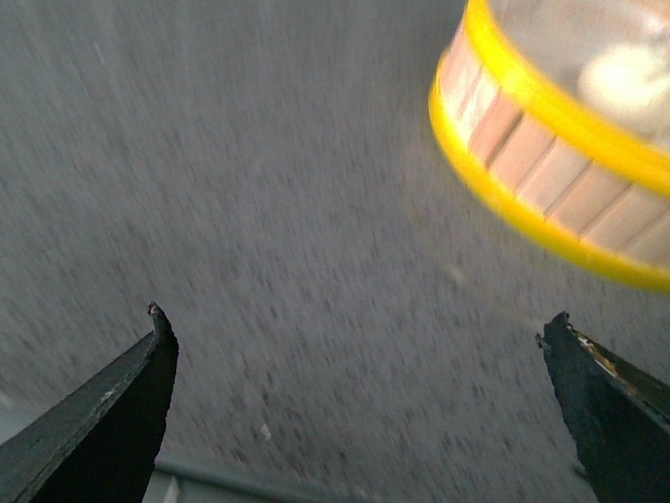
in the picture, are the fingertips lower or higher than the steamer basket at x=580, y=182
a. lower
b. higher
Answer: a
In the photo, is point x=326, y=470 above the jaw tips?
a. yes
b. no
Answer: b
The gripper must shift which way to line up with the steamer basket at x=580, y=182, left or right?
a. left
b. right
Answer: b
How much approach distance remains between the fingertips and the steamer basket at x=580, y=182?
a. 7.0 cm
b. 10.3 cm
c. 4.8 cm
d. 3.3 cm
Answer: b
